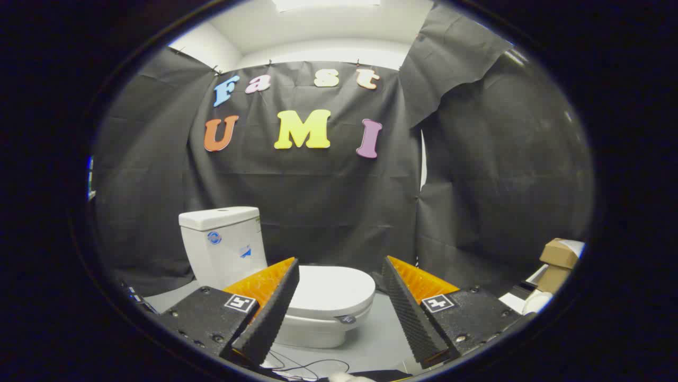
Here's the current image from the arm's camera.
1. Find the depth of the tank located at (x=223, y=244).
Estimated at 0.401 meters.
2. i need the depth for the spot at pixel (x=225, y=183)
About 1.069 meters from the camera.
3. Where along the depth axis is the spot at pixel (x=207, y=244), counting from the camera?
Roughly 0.328 meters from the viewpoint.
